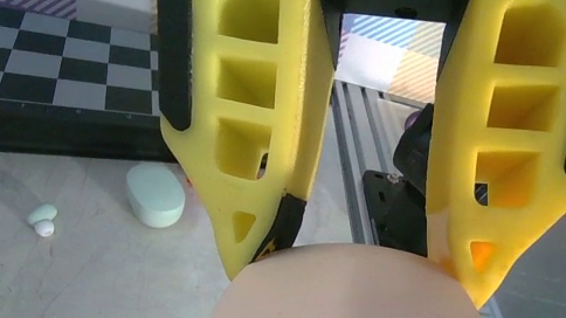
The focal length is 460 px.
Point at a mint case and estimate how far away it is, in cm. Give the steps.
Pixel: (154, 195)
Endpoints: (128, 195), (184, 195)
Span in the image = 184 - 128 = 56 px
True span: about 4.3 cm
Depth = focal length * true span / span in the image = 460 * 4.3 / 56 = 35.3 cm
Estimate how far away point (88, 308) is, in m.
0.313
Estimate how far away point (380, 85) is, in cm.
70.5
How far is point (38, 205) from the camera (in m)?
0.357
